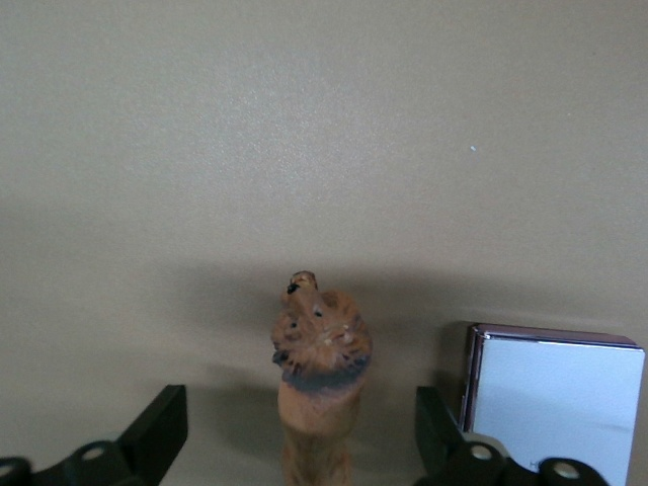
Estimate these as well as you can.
- please estimate depth for pixel [122, 127]
Measure in mm.
= 179
- Would pixel [337, 466] be farther from the viewpoint than pixel [429, 230]? Yes or no?
= No.
- What distance separates pixel [610, 423] from the camera (mm)?
= 172
- What is the distance between the camera and pixel [430, 139] (mm)?
= 177
